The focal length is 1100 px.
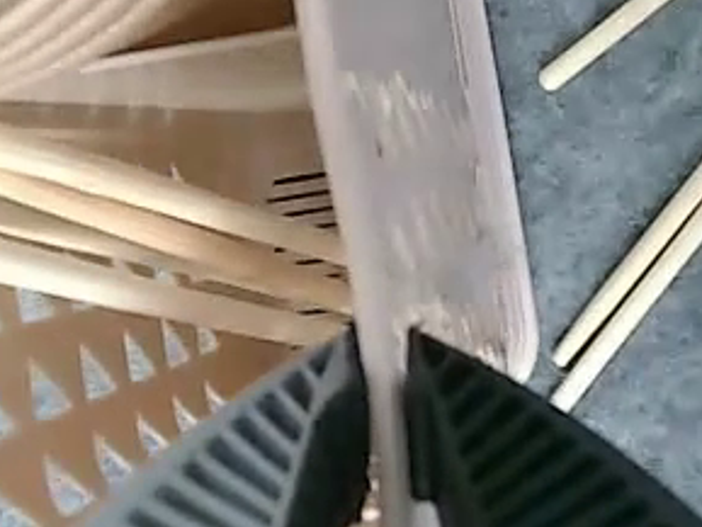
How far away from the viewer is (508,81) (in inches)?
10.87

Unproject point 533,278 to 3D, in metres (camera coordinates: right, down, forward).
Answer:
(0.047, 0.004, 0.285)

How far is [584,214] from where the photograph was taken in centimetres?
28.0

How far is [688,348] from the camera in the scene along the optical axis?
0.922 feet

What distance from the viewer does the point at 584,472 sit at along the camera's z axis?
0.10 meters

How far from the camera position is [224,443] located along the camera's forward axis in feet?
0.36

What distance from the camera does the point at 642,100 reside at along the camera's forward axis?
0.27 metres

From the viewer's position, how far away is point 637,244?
27.6 cm

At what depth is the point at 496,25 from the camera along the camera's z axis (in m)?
0.27

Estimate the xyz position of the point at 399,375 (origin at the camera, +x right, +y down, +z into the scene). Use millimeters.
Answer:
(6, 13, 129)

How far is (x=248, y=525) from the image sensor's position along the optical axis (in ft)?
0.33
